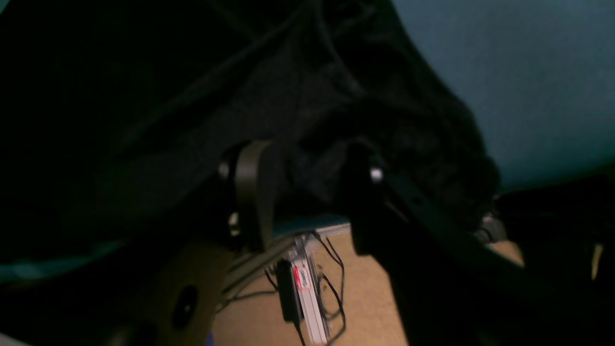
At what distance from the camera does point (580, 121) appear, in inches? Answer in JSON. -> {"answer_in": 4.5}
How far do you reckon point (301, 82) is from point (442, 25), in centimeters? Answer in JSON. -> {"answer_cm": 7.7}
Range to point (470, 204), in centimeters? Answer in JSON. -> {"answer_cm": 12.1}
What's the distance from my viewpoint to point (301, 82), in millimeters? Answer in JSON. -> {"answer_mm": 145}
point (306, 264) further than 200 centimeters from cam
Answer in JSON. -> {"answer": false}
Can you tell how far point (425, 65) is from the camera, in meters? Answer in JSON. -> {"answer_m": 0.133}
